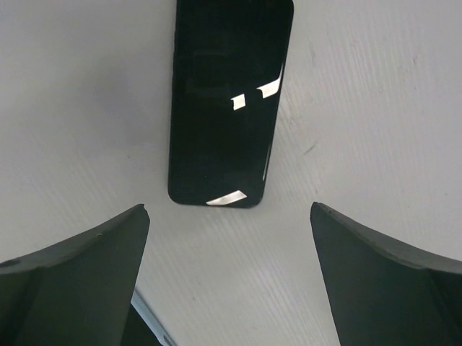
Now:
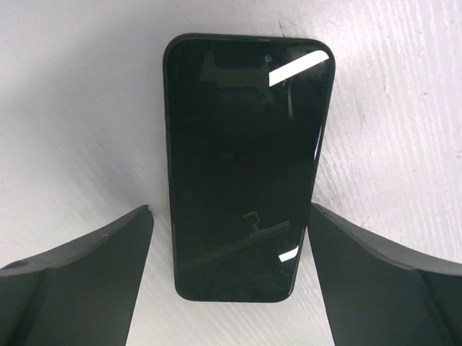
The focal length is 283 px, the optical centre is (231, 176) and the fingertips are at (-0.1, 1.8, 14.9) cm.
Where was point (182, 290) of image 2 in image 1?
[174, 194]
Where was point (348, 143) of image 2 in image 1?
[303, 74]
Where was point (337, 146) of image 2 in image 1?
[296, 76]
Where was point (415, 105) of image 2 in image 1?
[348, 49]
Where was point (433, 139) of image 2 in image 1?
[362, 76]
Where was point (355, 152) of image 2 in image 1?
[308, 82]
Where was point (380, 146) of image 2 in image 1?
[326, 79]
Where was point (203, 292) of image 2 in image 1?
[191, 197]
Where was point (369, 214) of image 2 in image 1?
[320, 135]
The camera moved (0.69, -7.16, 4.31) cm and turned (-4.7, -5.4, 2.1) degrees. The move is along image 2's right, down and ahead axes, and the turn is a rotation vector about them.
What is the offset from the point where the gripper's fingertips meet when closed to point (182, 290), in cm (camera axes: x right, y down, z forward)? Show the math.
Same point in image 1: (174, 194)
Lens distortion: small
Without the rotation = (174, 194) rotated by (4.7, 5.4, -2.1) degrees = (202, 172)
Disparity in y = 172 - 290 = -118 px
Pixels from centre = 172 - 176 = -4 px
Depth = (focal length * move down - pixels from centre * move ahead) / disparity = (283 * (-7.16) - (-4) * 4.31) / (-118) = (-2026.28 - (-17.24)) / (-118) = -2009.04 / (-118) = 17.0 cm
Right of the camera = (x - centre x) * depth / focal length = (182 - 231) * 17.0 / 283 = -2.9 cm
Down from the camera = (y - centre y) * depth / focal length = (290 - 176) * 17.0 / 283 = 6.8 cm
From the fingertips = (right, down, depth) - fingertips = (-2.9, 6.8, 17.0) - (-0.1, 1.8, 14.9) = (-2.8, 5.0, 2.1) cm
Between the fingers? no
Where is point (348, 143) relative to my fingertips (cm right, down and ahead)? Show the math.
Same point in image 1: (303, 74)
Lens distortion: small
Without the rotation = (303, 74) rotated by (4.7, 5.4, -2.1) degrees = (331, 40)
Disparity in y = 40 - 143 = -103 px
Pixels from centre = 40 - 176 = -136 px
Depth = (focal length * move down - pixels from centre * move ahead) / disparity = (283 * (-7.16) - (-136) * 4.31) / (-103) = (-2026.28 - (-586.16)) / (-103) = -1440.12 / (-103) = 14.0 cm
Right of the camera = (x - centre x) * depth / focal length = (348 - 231) * 14.0 / 283 = 5.8 cm
Down from the camera = (y - centre y) * depth / focal length = (143 - 176) * 14.0 / 283 = -1.6 cm
From the fingertips = (right, down, depth) - fingertips = (5.8, -1.6, 14.0) - (-0.1, 1.8, 14.9) = (5.9, -3.4, -0.9) cm
Between the fingers? no
